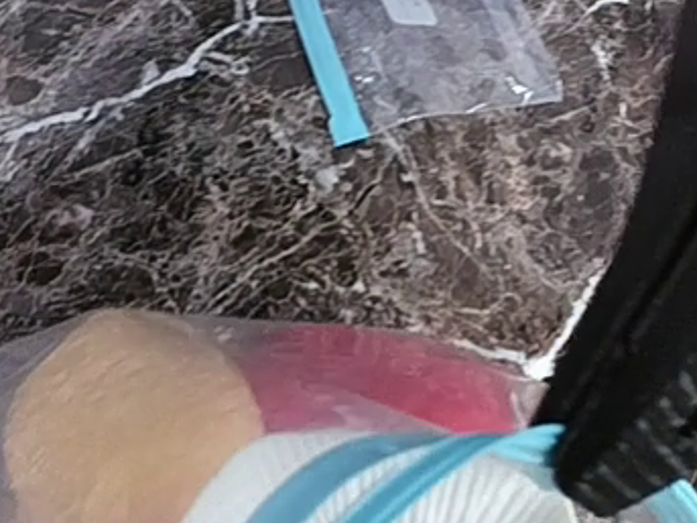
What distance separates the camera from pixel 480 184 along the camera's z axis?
1.114 feet

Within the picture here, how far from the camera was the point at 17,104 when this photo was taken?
0.281 meters

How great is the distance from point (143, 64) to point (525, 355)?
8.81 inches

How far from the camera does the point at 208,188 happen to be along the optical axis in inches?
11.68

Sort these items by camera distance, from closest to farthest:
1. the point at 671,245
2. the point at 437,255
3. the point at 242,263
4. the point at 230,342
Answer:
the point at 671,245 → the point at 230,342 → the point at 242,263 → the point at 437,255

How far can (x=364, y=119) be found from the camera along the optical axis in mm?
325

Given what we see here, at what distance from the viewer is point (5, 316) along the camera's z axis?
255 millimetres

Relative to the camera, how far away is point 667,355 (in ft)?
0.232

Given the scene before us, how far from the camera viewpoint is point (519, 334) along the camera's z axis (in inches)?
12.61

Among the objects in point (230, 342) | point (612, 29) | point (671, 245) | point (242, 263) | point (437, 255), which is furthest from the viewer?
point (612, 29)

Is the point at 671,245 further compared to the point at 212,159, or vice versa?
the point at 212,159

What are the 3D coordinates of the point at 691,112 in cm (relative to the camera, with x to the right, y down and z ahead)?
(4.0, -1.8, 7.3)

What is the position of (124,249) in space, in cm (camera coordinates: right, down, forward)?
(-9.2, -0.5, 27.8)

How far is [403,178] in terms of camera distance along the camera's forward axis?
0.327 m

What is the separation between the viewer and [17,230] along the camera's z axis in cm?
26.6

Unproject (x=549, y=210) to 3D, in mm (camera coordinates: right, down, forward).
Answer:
(103, -26, 348)

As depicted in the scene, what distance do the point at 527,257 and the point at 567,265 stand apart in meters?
0.024

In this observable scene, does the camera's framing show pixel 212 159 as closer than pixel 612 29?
Yes

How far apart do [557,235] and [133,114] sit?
0.704ft

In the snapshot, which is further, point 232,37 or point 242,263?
point 232,37

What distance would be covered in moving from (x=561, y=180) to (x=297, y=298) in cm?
15.9

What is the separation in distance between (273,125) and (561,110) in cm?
16.5

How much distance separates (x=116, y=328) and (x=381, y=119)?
0.510 feet
